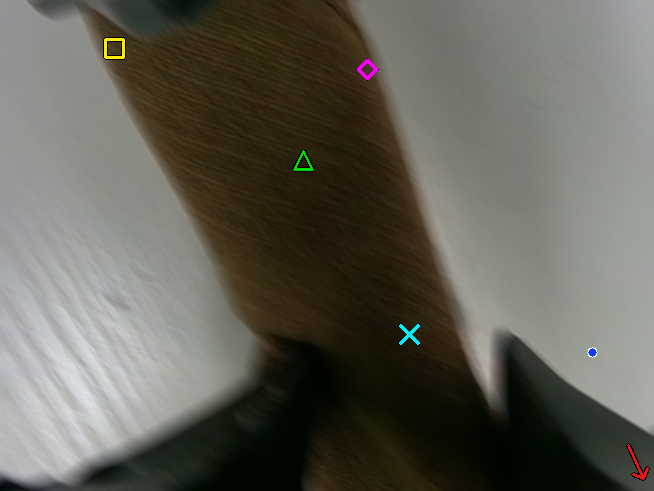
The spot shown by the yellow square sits 12.8 centimeters from the camera.
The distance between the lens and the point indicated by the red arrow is 6.4 centimeters.
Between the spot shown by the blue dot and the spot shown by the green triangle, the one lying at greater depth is the spot shown by the blue dot.
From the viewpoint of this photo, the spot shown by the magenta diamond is 13.0 centimeters away.
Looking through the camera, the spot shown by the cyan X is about 13.2 centimeters away.
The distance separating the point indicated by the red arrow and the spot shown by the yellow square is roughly 11.5 centimeters.
